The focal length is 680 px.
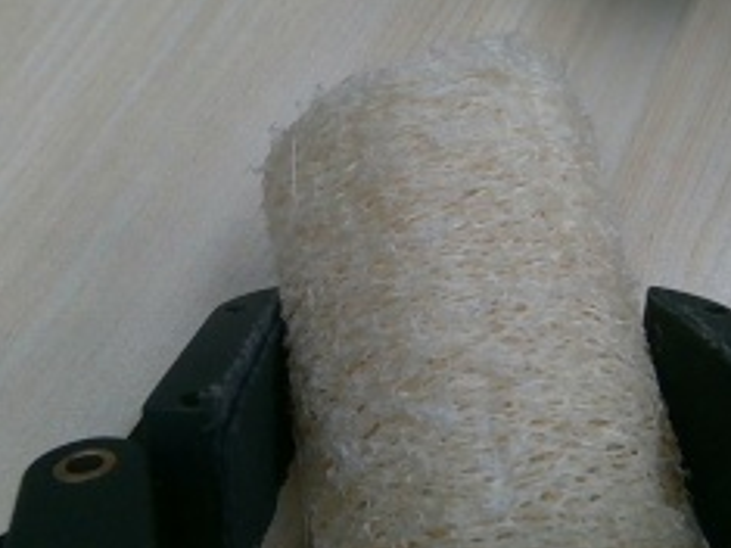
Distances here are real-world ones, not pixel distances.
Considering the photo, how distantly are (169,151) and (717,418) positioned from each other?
0.107 metres

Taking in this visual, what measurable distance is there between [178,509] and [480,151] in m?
0.052

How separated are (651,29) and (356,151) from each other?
0.339 feet

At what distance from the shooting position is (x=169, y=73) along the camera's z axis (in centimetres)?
14.3

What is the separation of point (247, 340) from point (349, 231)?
18 millimetres

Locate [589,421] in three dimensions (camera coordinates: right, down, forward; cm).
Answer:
(2.3, 1.5, 6.8)

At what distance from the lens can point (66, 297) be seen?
0.123 meters

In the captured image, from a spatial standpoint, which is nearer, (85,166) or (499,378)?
(499,378)

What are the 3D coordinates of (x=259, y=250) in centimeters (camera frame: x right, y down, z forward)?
(-1.9, -0.4, 12.7)

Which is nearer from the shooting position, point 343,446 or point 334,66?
point 343,446

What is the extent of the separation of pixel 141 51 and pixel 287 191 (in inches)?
2.99

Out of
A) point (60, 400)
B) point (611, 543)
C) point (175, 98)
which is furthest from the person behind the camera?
point (175, 98)

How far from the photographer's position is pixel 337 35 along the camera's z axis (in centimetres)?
14.8

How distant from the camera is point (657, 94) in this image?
0.144 m

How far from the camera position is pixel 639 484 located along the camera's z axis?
0.220ft

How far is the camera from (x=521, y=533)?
63mm

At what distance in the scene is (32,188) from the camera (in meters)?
0.131

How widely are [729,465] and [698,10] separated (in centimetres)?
12.2

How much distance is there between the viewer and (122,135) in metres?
0.137

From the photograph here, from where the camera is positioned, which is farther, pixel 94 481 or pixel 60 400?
pixel 60 400

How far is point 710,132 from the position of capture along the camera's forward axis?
0.461ft

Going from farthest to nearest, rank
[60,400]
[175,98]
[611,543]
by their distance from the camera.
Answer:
[175,98] → [60,400] → [611,543]

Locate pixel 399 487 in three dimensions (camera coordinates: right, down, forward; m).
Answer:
(0.004, 0.022, 0.067)
